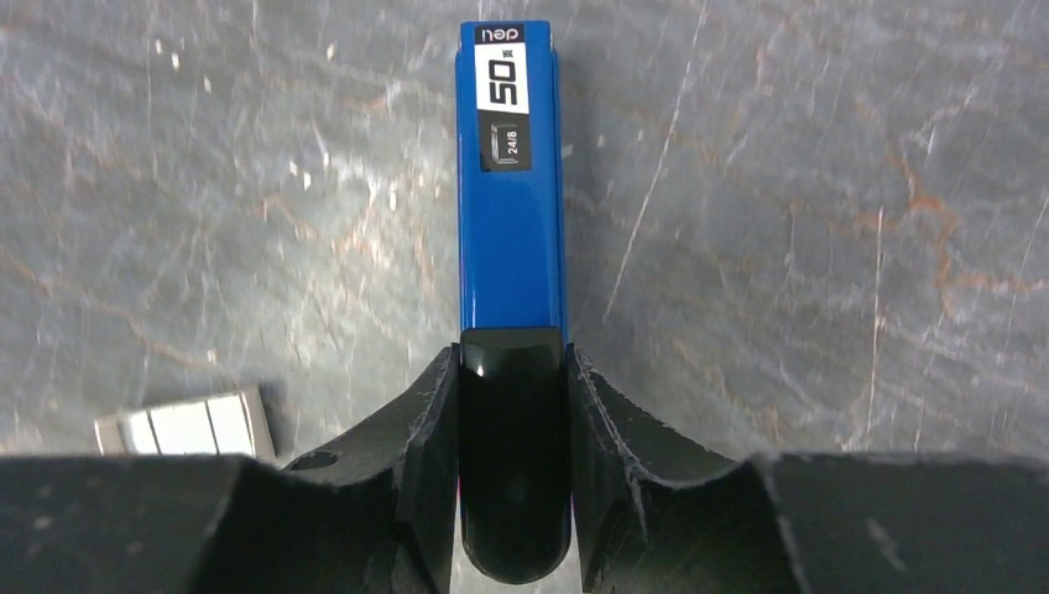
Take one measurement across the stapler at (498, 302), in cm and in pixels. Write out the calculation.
True size ≈ 2.7 cm
Edges: (460, 303), (565, 302)
Size in the image = √((565 - 460)² + (303 - 302)²) = 105 px
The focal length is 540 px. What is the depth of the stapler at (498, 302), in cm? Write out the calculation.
Depth = focal length · true size / size in the image = 540 · 2.7 / 105 = 13.9 cm
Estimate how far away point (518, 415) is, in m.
0.127
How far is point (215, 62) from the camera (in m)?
0.181
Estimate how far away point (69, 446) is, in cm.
20.6
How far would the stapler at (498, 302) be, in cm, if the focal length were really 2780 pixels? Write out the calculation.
Depth = focal length · true size / size in the image = 2780 · 2.7 / 105 = 71.5 cm
